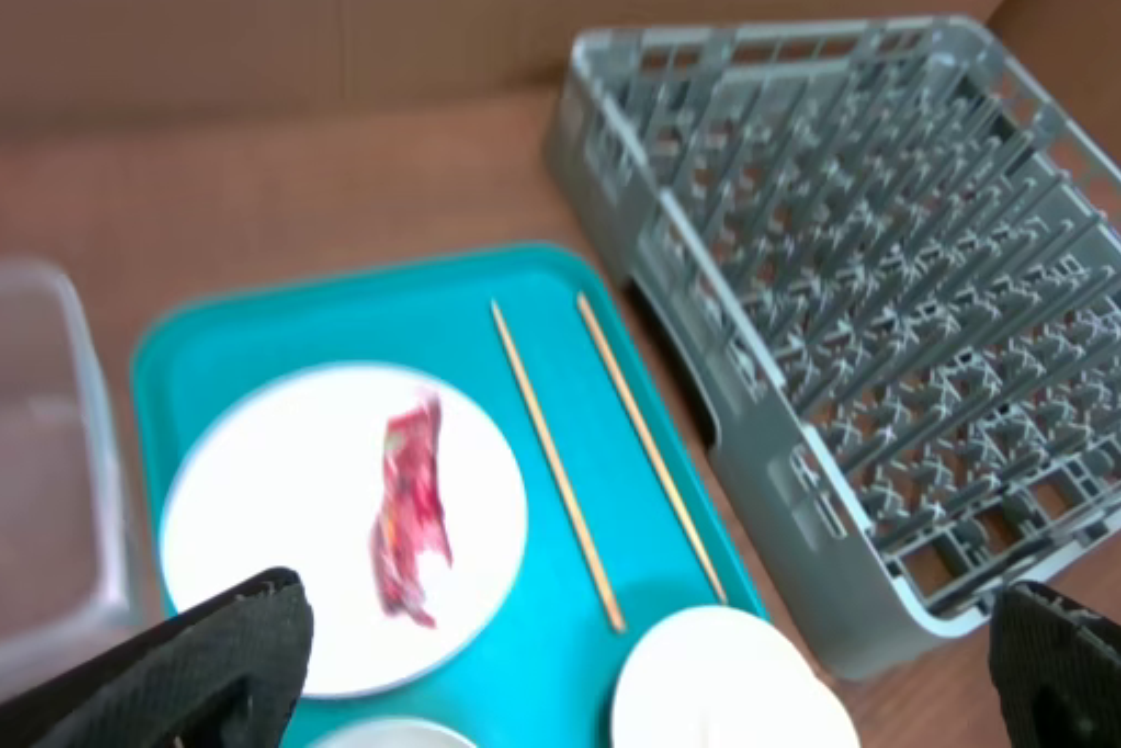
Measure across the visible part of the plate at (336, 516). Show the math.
Physical size ≈ 18.6 cm
Edge pixels: (215, 426), (490, 619)
Apparent size = √((490 - 215)² + (619 - 426)²) = 336 px
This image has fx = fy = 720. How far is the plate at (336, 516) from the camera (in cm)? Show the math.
Depth = focal length · physical size / apparent size = 720 · 18.6 / 336 = 39.9 cm
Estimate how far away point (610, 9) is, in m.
0.616
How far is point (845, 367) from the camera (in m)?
0.557
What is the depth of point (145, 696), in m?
0.065
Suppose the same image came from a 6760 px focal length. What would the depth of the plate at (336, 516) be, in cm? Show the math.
Depth = focal length · physical size / apparent size = 6760 · 18.6 / 336 = 374.2 cm
